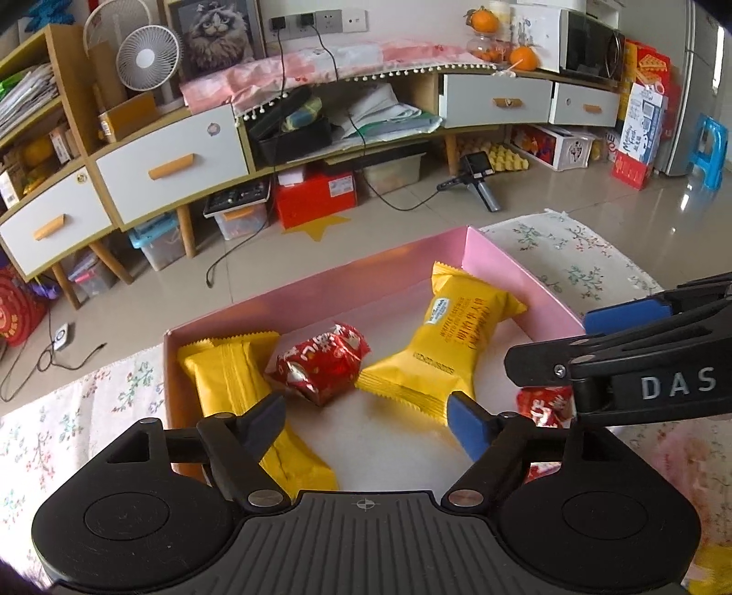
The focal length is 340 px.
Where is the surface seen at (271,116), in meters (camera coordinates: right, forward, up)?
(-0.231, 0.700, 0.479)

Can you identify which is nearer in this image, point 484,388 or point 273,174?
point 484,388

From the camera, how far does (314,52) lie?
27.23 inches

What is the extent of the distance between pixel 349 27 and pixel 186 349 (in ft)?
3.718

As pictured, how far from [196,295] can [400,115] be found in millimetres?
737

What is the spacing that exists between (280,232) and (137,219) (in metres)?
0.417

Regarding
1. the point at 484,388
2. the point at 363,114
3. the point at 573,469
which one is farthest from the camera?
the point at 363,114

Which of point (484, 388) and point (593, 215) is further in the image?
point (593, 215)

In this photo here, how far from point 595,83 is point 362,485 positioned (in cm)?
158.3

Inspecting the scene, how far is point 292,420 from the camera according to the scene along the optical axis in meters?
0.212

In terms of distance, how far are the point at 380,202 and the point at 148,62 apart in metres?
0.804

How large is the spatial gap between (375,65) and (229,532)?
3.157 feet

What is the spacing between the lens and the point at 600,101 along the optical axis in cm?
94.8

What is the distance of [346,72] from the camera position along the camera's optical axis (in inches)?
27.53

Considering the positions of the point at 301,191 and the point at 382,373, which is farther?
the point at 301,191

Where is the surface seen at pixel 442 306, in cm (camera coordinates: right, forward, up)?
(4.6, 20.9, 0.6)

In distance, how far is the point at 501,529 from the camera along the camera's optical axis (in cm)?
5.0

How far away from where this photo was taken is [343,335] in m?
0.220

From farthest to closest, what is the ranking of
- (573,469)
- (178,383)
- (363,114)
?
(363,114)
(178,383)
(573,469)

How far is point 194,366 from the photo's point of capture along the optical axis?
19.0cm

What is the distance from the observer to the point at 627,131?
38.24 inches

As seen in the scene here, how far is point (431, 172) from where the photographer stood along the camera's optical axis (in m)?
1.101

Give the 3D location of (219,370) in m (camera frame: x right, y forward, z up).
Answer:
(-0.086, 0.184, -0.031)
